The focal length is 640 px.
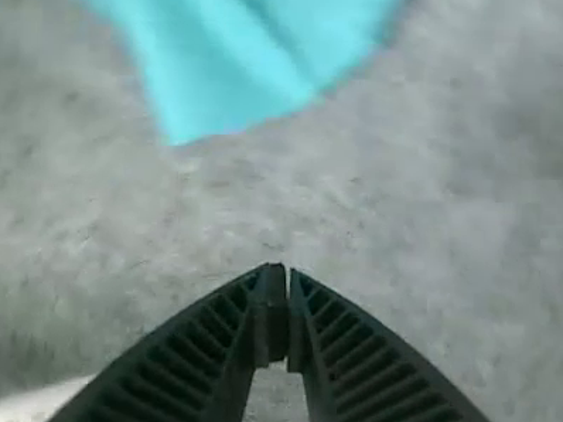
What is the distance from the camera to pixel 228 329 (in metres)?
0.11

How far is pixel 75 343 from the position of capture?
0.26 metres

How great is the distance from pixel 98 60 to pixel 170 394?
0.15 m

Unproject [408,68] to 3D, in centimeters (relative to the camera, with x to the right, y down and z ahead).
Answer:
(4.4, -4.9, 21.6)

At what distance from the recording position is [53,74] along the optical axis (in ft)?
0.72

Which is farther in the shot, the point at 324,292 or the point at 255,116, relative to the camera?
the point at 255,116

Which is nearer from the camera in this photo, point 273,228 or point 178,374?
point 178,374

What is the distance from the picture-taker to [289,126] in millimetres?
225

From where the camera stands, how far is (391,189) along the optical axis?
0.23 meters

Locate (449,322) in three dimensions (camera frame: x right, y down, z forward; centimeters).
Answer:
(6.7, 4.4, 25.2)

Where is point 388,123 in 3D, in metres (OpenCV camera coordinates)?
(0.038, -0.031, 0.223)

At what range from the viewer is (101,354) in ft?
0.85

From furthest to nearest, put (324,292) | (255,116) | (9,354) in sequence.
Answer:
1. (9,354)
2. (255,116)
3. (324,292)

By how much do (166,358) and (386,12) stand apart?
0.15 metres

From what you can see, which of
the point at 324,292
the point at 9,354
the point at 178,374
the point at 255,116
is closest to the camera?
the point at 178,374

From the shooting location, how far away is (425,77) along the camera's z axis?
0.22 meters

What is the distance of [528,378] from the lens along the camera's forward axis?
0.856 ft

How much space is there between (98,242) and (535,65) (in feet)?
0.56

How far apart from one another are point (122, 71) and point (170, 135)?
2.7 cm

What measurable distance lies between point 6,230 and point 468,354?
0.602 feet

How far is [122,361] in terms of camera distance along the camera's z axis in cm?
10.0

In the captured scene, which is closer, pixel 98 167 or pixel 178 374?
pixel 178 374

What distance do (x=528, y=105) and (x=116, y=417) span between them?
0.18m
